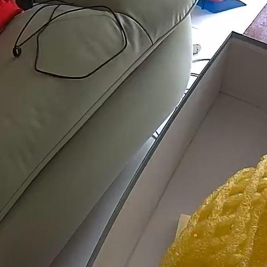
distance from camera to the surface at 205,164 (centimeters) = 28.0
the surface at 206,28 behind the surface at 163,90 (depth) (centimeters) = 52.3
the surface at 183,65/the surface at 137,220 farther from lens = surface at 183,65
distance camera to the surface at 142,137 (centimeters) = 72.2
